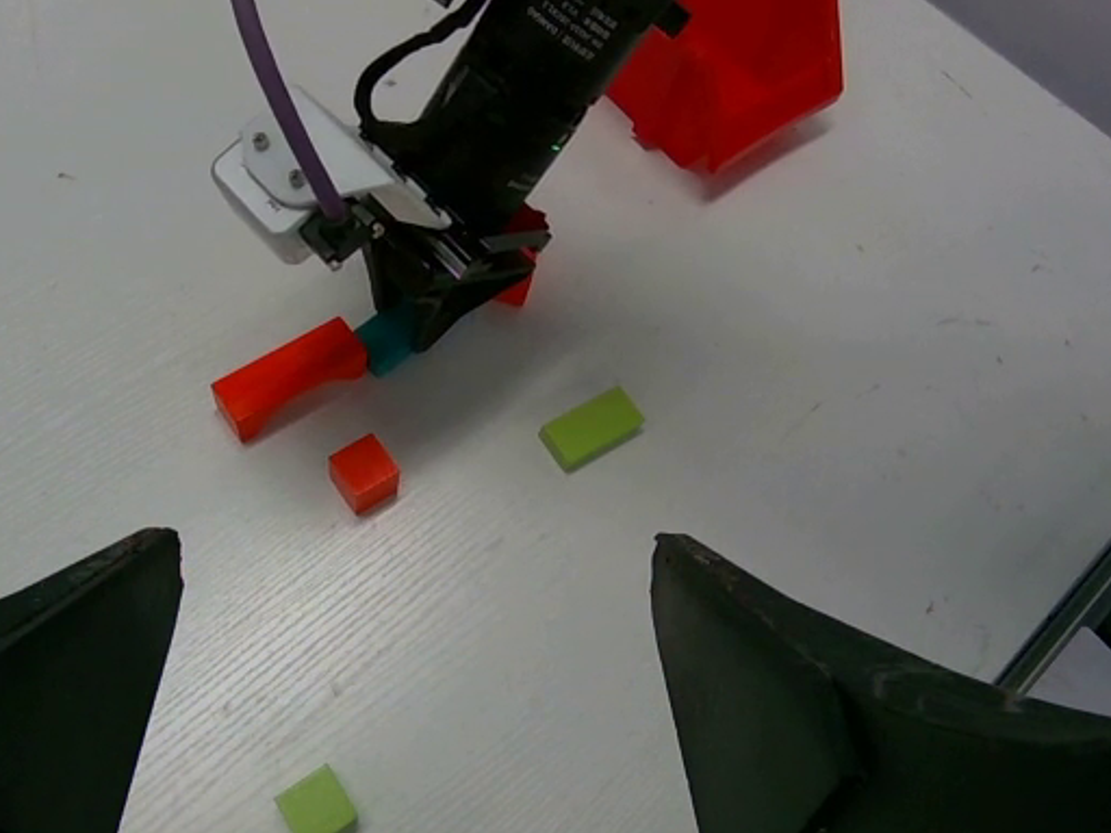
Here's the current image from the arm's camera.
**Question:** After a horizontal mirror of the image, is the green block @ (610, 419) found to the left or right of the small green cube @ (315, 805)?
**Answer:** left

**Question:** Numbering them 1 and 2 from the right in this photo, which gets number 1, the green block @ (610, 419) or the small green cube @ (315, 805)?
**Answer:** the green block

